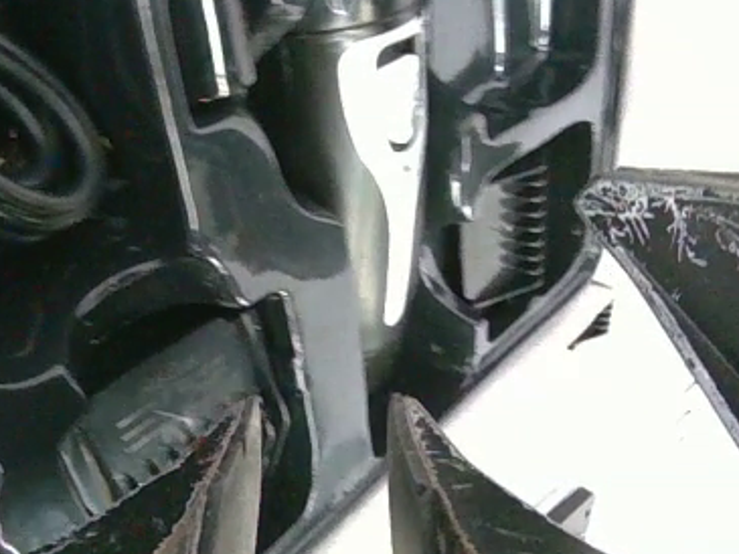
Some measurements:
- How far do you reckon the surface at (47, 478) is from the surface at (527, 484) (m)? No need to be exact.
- 0.35 metres.
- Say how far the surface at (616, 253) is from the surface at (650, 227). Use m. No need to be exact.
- 0.01 metres.
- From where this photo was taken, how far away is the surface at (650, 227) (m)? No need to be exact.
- 0.19 metres.
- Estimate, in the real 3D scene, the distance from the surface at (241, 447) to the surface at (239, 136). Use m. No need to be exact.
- 0.05 metres.
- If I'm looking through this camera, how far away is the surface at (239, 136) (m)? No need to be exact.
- 0.13 metres.
